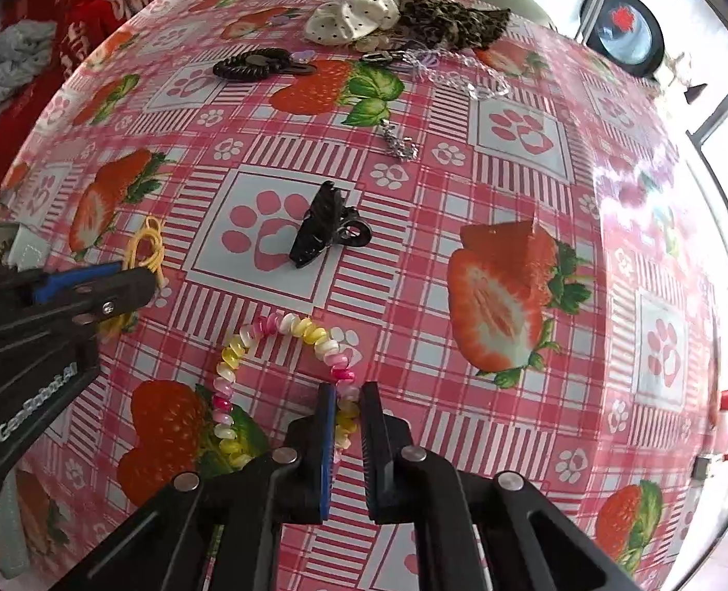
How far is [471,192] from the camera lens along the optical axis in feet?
0.519

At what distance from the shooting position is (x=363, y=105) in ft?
0.581

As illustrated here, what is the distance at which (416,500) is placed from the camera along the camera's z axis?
6.4 cm

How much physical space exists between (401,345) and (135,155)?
0.707 feet

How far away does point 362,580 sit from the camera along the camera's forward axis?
0.099 metres

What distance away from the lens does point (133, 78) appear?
0.204 m

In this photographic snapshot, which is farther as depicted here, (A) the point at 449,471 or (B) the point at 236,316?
(B) the point at 236,316

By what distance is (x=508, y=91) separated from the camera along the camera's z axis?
0.191 m

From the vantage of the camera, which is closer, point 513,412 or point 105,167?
point 513,412

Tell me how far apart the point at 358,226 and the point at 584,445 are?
155 mm

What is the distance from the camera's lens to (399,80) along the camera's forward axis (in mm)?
188

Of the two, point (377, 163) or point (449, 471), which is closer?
point (449, 471)

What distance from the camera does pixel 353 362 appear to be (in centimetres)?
13.0

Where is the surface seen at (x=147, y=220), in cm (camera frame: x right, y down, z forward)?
(-12.3, -4.5, 14.9)

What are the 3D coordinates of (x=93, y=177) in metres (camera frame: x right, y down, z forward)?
(-0.200, -0.094, 0.162)

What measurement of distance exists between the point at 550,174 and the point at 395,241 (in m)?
0.117

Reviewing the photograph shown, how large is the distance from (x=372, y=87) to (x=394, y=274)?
139mm
